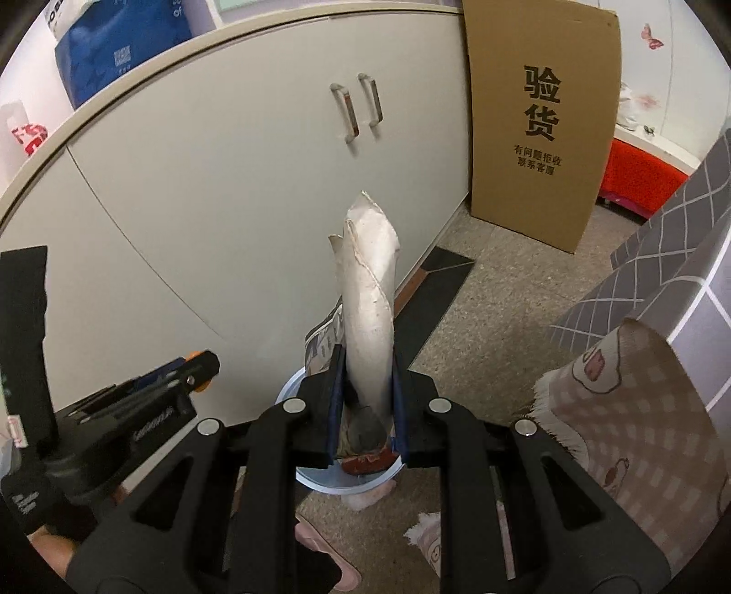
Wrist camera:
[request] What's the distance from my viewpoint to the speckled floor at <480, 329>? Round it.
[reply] 74 centimetres
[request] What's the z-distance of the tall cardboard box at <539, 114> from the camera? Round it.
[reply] 58 centimetres
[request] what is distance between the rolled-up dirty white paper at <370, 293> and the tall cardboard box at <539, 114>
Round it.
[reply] 83 centimetres
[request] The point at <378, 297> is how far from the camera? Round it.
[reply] 10 centimetres
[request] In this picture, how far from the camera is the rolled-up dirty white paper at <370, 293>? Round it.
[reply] 10 centimetres
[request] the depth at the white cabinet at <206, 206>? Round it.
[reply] 29 centimetres
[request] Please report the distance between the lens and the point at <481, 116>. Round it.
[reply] 71 centimetres
